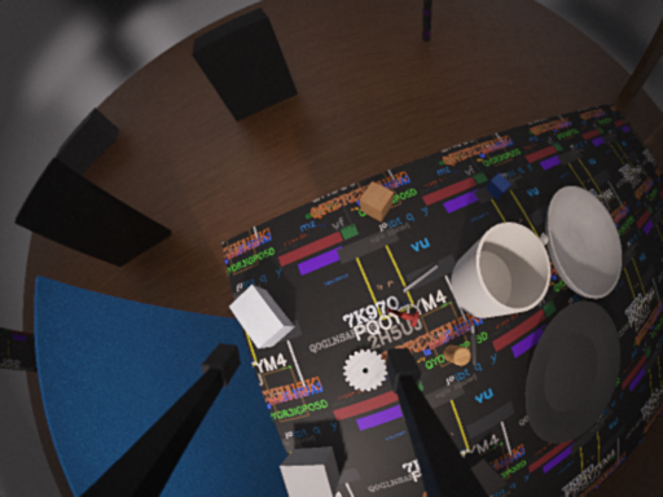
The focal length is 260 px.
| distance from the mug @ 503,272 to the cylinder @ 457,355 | 13.3 cm |
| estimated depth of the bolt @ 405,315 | 28.2 cm |
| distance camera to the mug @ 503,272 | 28.1 cm |
